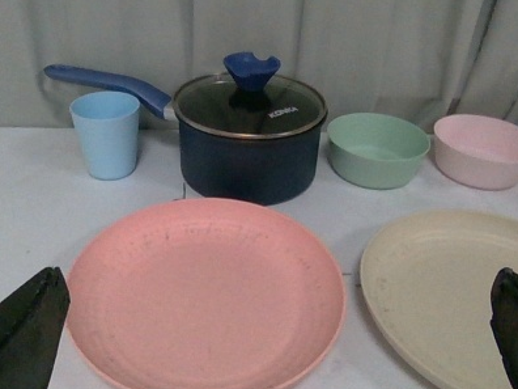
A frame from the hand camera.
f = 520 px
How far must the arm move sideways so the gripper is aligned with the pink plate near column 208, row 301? Left 0.7in
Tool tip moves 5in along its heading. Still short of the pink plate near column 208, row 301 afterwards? Yes
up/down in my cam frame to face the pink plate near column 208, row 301 Down
